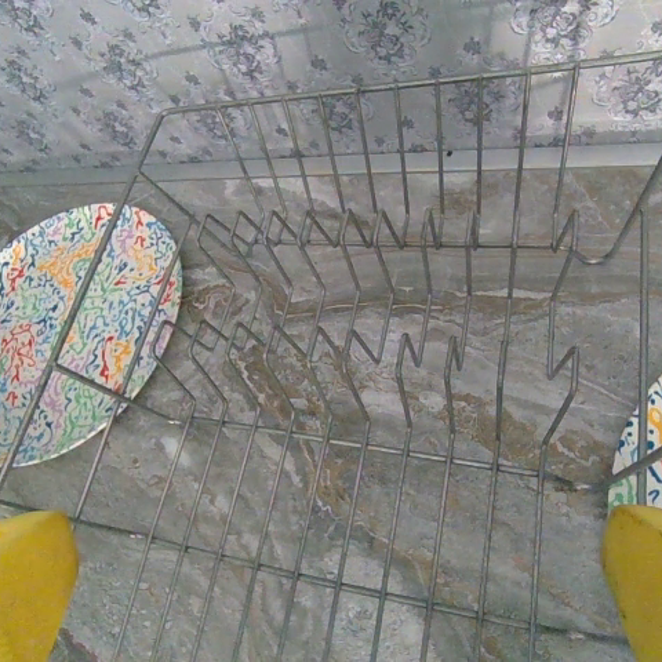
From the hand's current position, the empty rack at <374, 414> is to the right.
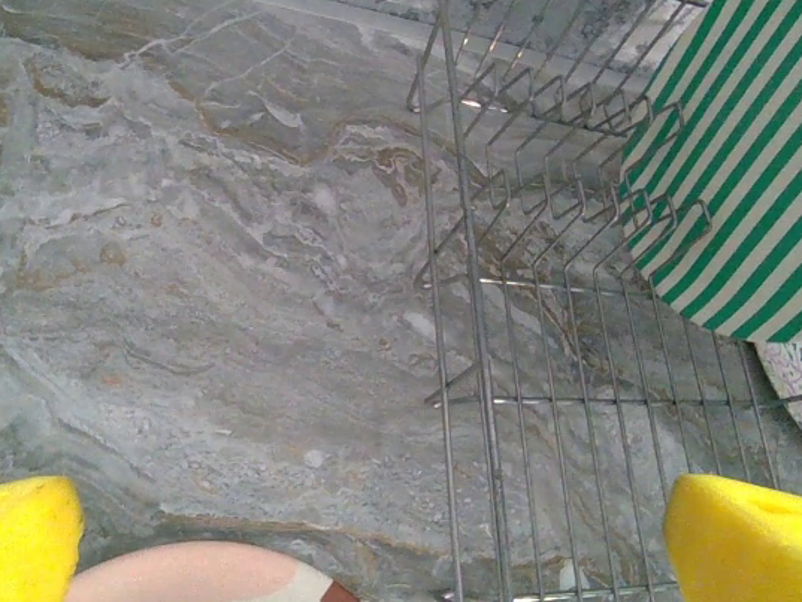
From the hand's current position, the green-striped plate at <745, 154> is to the right.
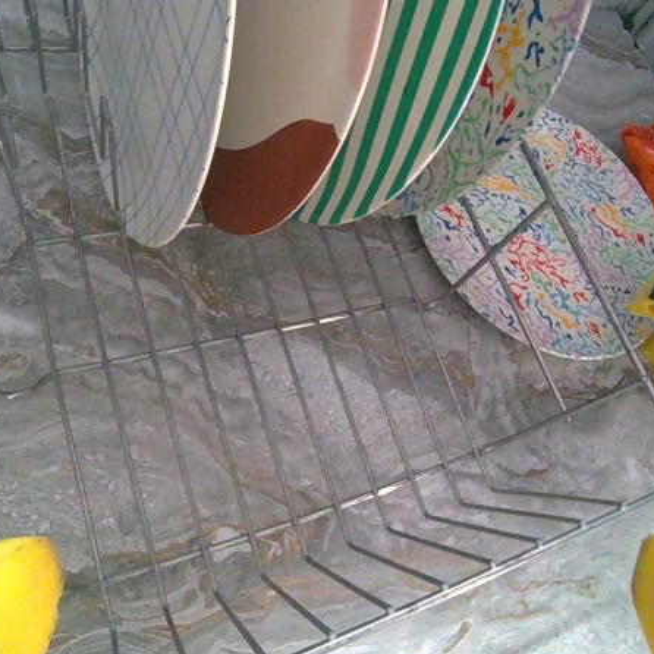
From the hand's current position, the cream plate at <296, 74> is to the left.
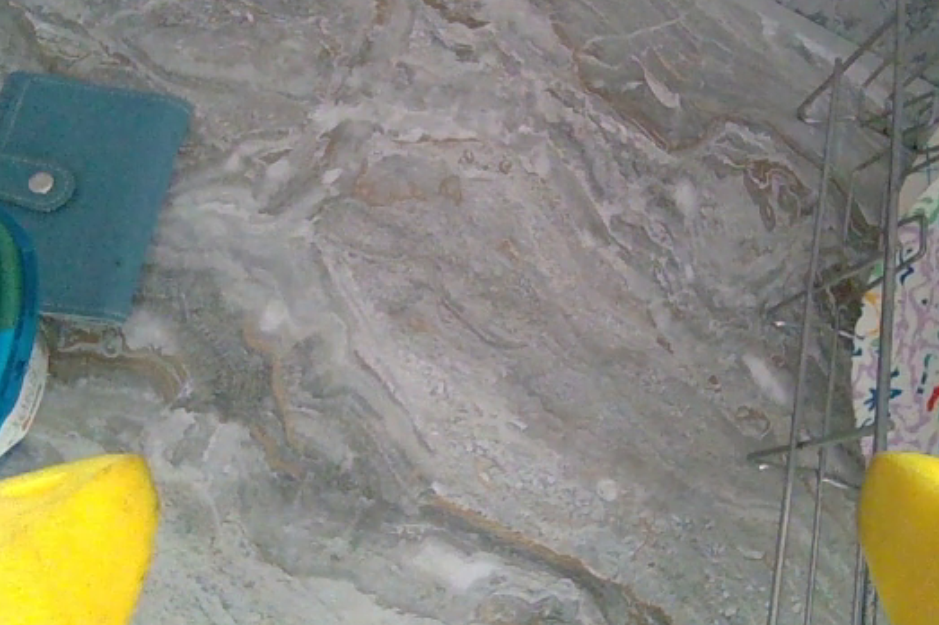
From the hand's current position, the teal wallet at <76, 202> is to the left.
